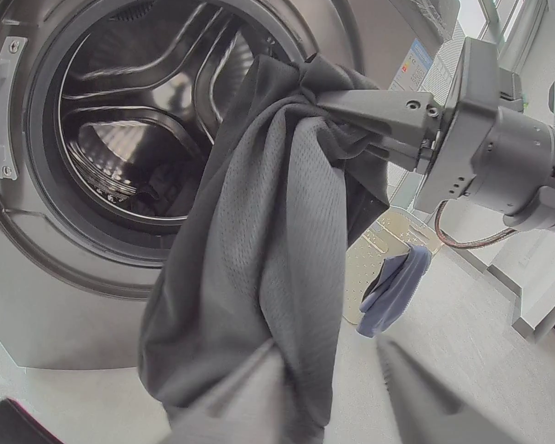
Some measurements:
Q: Looking at this photo, what's the depth of the spot at pixel (123,246)?
A: Close to 0.276 m.
Q: in the picture how much farther away the spot at pixel (363,321) is than the spot at pixel (367,145)
A: 0.493 m behind.
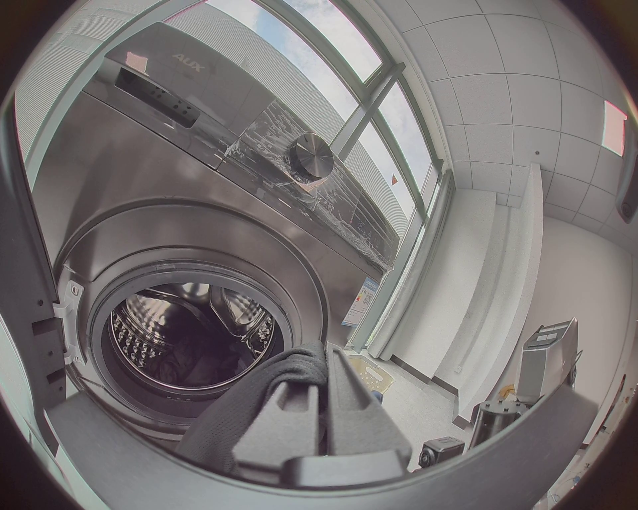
Q: Looking at this photo, what's the depth of the spot at pixel (406,301)?
A: Close to 1.885 m.
Q: in the picture how much farther away the spot at pixel (467,245) is than the spot at pixel (443,354)
A: 0.335 m behind.
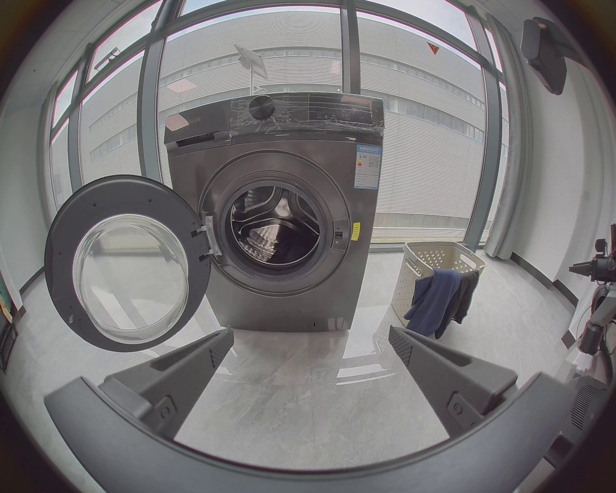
Q: Looking at this photo, what's the depth of the spot at pixel (346,205)?
A: Close to 0.431 m.
Q: in the picture how much farther away the spot at pixel (441,286) is than the spot at pixel (328,185)
A: 0.069 m behind.
